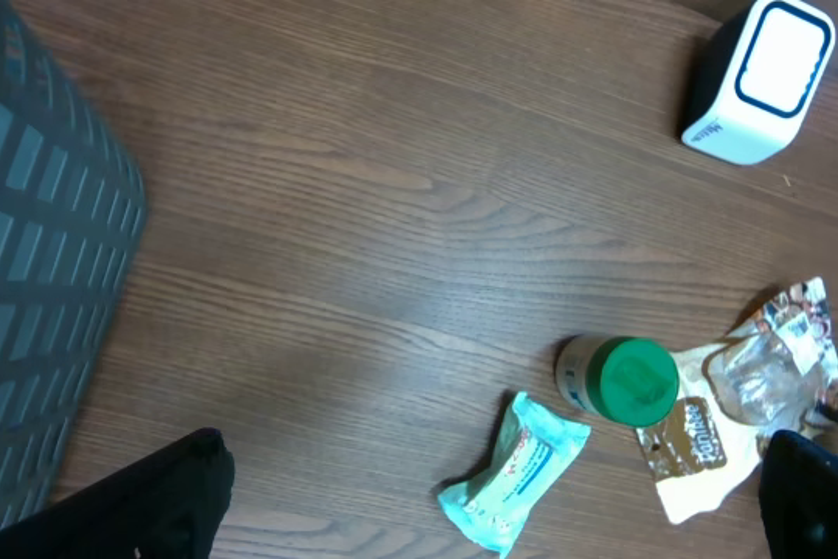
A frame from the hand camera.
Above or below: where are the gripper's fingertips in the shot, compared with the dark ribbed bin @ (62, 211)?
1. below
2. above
1
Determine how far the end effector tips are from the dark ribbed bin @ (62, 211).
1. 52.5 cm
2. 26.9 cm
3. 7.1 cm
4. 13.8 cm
2
